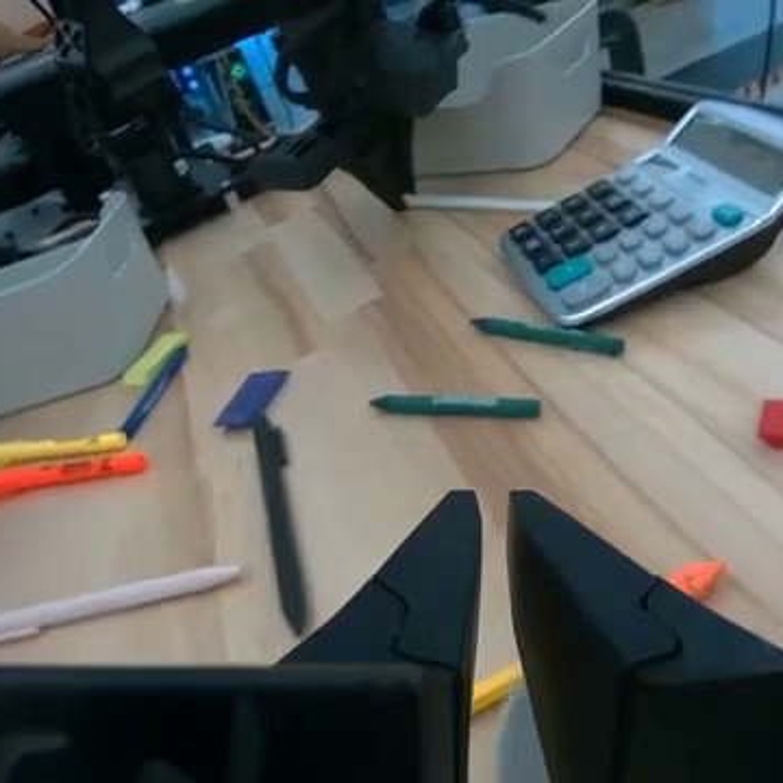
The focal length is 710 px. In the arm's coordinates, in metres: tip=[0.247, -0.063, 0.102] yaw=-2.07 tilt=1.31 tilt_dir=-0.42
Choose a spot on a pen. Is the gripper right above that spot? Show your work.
Pen: pixel (399, 403)
Spot straight below the gripper: below the image
Offset right in the image ≈ -0.065 m
Offset up in the image ≈ 0.197 m
Image right, in the arm's axes = (cos(yaw), sin(yaw)) = (cos(-2.07), sin(-2.07)) = (-0.479, -0.878)
Image up, in the arm's axes = (-sin(yaw), cos(yaw)) = (0.878, -0.479)
Move = offset right * image right + offset up * image up = -0.065 * (-0.479, -0.878) + 0.197 * (0.878, -0.479) = (0.204, -0.037) m
Goal = tip + move = (0.247, -0.063) + (0.204, -0.037) = (0.451, -0.100) m
Distance to move = sqrt(0.204^2 + (-0.037)^2) = 0.207 m
Lined up (within 0.02 m)? 0.207 >= 0.02, so no
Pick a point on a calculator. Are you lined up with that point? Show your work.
Calculator: pixel (673, 225)
Spot straight below the gripper: below the image
Offset right in the image ≈ 0.086 m
Offset up in the image ≈ 0.264 m
Image right, in the arm's axes = (cos(yaw), sin(yaw)) = (cos(-2.07), sin(-2.07)) = (-0.479, -0.878)
Image up, in the arm's axes = (-sin(yaw), cos(yaw)) = (0.878, -0.479)
Move = offset right * image right + offset up * image up = 0.086 * (-0.479, -0.878) + 0.264 * (0.878, -0.479) = (0.191, -0.202) m
Goal = tip + move = (0.247, -0.063) + (0.191, -0.202) = (0.438, -0.265) m
Distance to move = sqrt(0.191^2 + (-0.202)^2) = 0.278 m
Lined up (within 0.02 m)? 0.278 >= 0.02, so no
